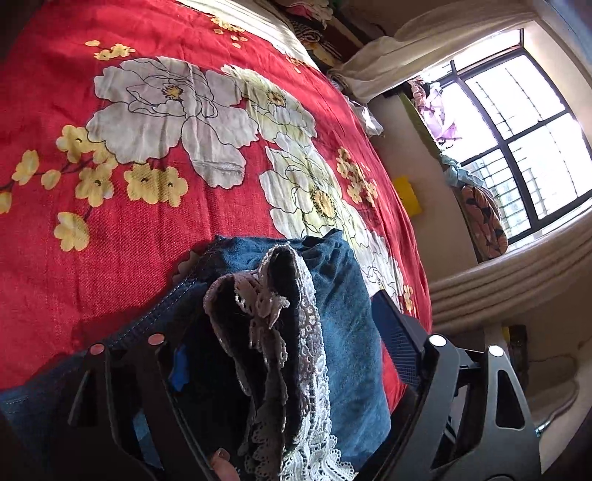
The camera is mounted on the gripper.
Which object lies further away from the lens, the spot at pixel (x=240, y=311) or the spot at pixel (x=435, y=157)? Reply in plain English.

The spot at pixel (x=435, y=157) sits farther back.

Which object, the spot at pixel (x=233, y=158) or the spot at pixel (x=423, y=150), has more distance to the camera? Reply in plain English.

the spot at pixel (x=423, y=150)

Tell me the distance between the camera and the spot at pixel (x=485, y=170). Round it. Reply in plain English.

Depth: 63 in.

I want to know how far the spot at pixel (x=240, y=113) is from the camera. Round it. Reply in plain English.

It's about 8 in away.

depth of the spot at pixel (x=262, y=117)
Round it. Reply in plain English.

9 in from the camera.

